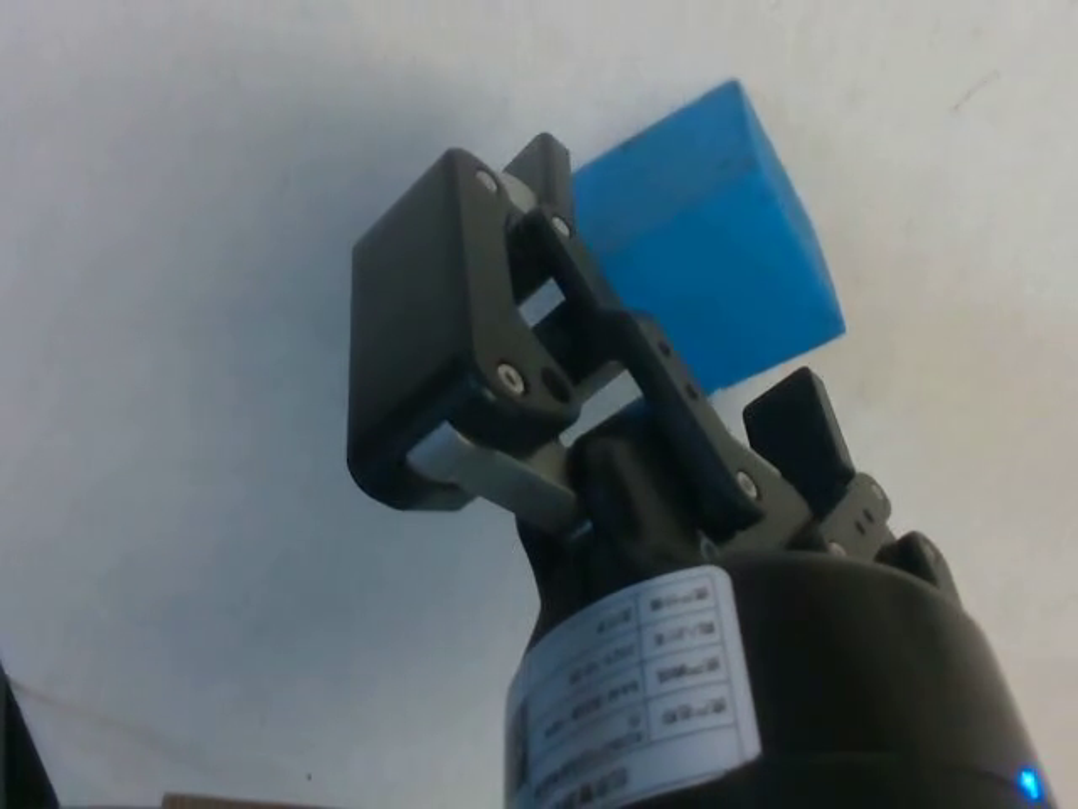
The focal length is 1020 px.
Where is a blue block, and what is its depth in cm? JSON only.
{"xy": [694, 223], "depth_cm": 22.5}
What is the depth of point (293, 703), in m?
0.437
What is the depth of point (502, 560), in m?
0.375
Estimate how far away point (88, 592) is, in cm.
39.6
